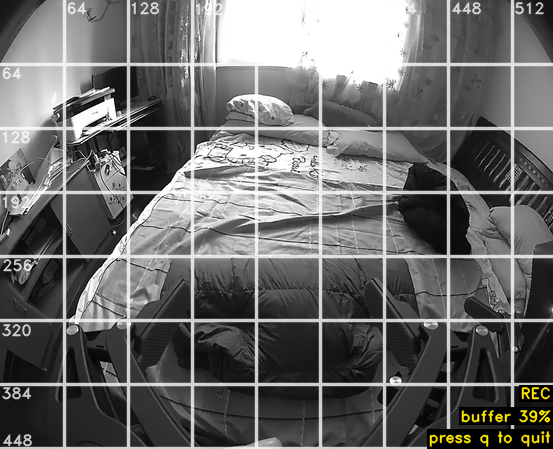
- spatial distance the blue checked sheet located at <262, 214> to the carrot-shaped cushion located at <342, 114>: 1.22 m
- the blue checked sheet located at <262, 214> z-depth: 0.75 m
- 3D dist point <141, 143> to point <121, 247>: 1.53 m
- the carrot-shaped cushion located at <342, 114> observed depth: 1.48 m
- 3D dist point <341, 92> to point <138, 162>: 2.01 m
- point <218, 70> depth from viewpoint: 1.52 m
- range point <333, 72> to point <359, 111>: 0.41 m
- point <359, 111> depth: 1.58 m
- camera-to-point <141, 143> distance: 1.64 m
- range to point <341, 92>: 1.51 m
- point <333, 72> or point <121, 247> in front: Point <121, 247>
